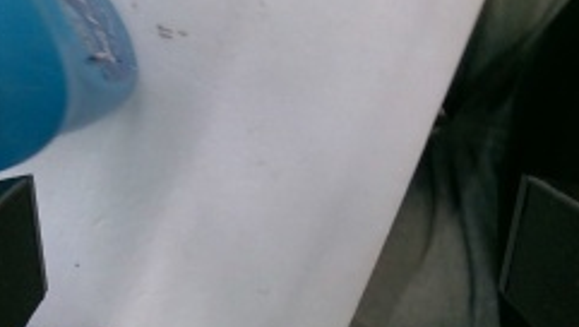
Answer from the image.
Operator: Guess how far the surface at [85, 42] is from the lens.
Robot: 17.5 centimetres.
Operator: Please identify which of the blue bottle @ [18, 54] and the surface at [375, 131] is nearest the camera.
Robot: The blue bottle @ [18, 54].
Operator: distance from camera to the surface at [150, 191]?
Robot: 30.0 centimetres.
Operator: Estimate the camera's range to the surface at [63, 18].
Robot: 16.0 centimetres.
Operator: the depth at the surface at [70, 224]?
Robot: 29.6 centimetres.
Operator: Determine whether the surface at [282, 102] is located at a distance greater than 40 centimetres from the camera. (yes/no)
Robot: No.
